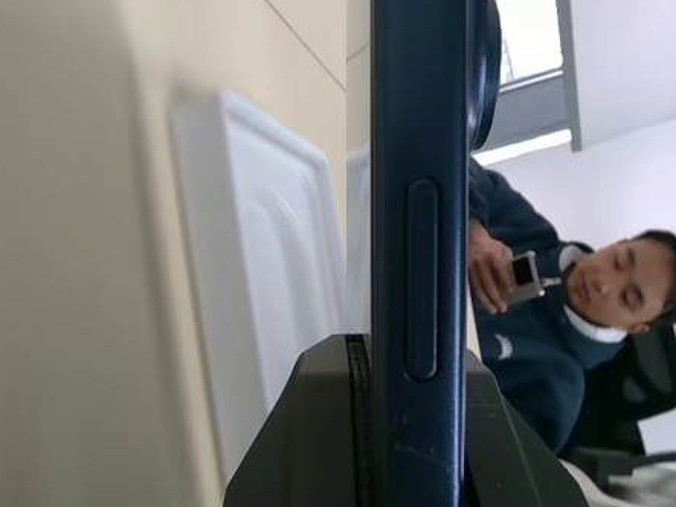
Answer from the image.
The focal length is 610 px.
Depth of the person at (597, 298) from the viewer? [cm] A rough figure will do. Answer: 102 cm, roughly.
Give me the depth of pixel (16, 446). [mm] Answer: It's about 120 mm away.
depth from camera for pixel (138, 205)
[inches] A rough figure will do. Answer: About 7 in.
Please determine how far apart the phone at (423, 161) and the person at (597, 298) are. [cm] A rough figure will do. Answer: My estimate is 106 cm.
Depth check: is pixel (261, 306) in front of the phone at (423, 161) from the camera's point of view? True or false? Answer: false
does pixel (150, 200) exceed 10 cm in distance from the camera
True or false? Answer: true
